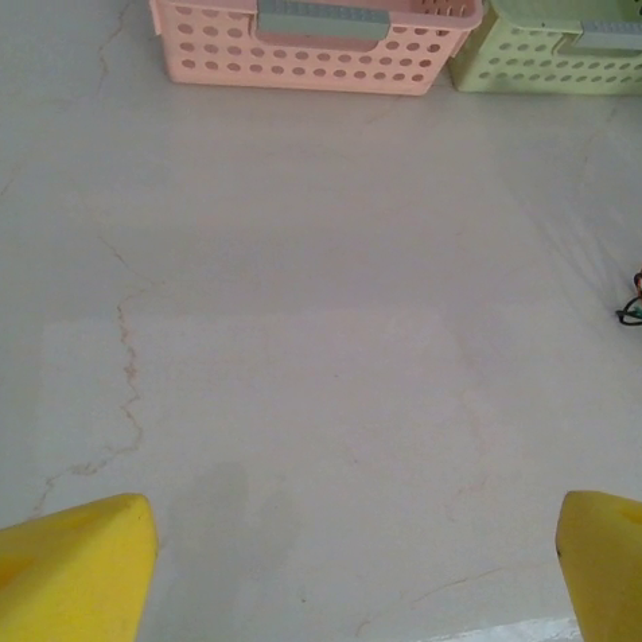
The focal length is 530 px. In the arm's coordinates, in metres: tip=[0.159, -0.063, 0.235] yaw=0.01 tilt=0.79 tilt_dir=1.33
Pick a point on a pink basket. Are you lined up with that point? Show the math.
Pink basket: pixel (217, 43)
Where the gripper would land if lowered straight down: (262, 502)
Gap right in the picture ~ -0.042 m
Gap up in the picture ~ 0.267 m
Picture right, in the arm's axes = (cos(yaw), sin(yaw)) = (cos(0.01), sin(0.01)) = (1.000, 0.010)
Picture up, in the arm's axes = (-sin(yaw), cos(yaw)) = (-0.010, 1.000)
Move = gap right * picture right + gap up * picture up = -0.042 * (1.000, 0.010) + 0.267 * (-0.010, 1.000) = (-0.045, 0.267) m
New position = tip + move = (0.159, -0.063) + (-0.045, 0.267) = (0.114, 0.204) m
Length of the move = sqrt((-0.045)**2 + 0.267**2) = 0.271 m
Lined up (within 0.02 m)? 0.271 >= 0.02, so no
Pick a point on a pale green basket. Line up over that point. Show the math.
Pale green basket: pixel (530, 46)
Where the gripper would land if lowered straight down: (262, 502)
Gap right in the picture ~ 0.171 m
Gap up in the picture ~ 0.302 m
Picture right, in the arm's axes = (cos(yaw), sin(yaw)) = (cos(0.01), sin(0.01)) = (1.000, 0.010)
Picture up, in the arm's axes = (-sin(yaw), cos(yaw)) = (-0.010, 1.000)
Move = gap right * picture right + gap up * picture up = 0.171 * (1.000, 0.010) + 0.302 * (-0.010, 1.000) = (0.168, 0.304) m
New position = tip + move = (0.159, -0.063) + (0.168, 0.304) = (0.327, 0.241) m
Length of the move = sqrt(0.168**2 + 0.304**2) = 0.347 m
Lined up already (within 0.02 m)? 0.347 >= 0.02, so no
